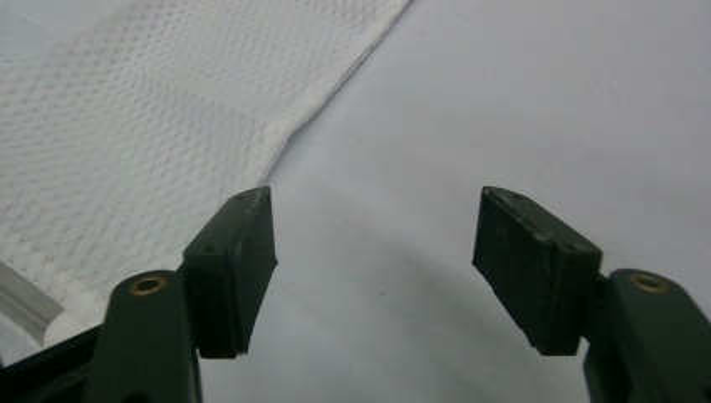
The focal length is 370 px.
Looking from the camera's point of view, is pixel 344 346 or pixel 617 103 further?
pixel 617 103

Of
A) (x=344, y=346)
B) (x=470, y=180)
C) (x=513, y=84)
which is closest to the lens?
(x=344, y=346)

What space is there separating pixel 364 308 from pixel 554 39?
0.161m

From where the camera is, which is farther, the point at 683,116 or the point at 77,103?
the point at 77,103

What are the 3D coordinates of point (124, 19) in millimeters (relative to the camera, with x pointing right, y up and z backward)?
(-134, 107, -211)

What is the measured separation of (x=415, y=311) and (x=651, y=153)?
11.3 centimetres

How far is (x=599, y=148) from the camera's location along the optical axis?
14.6 cm

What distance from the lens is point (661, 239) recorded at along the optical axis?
0.125 metres

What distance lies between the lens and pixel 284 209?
0.487 feet

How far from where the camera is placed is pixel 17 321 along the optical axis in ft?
0.445

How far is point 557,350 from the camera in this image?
75mm

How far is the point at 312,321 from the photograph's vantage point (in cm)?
12.5

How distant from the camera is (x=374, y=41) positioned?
0.189 m

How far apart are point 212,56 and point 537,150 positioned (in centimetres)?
16.8

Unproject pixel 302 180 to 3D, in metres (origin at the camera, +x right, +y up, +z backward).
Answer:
(-0.022, 0.009, -0.155)

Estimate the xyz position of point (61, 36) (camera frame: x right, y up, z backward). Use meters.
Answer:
(-0.177, 0.101, -0.219)

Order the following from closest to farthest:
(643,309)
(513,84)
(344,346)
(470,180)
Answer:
1. (643,309)
2. (344,346)
3. (470,180)
4. (513,84)

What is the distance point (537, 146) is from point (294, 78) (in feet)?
0.383

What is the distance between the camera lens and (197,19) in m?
0.211

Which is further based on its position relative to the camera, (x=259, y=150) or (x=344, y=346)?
(x=259, y=150)

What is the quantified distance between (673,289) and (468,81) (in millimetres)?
129

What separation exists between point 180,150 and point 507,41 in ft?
0.551

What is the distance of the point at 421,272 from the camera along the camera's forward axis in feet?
0.425
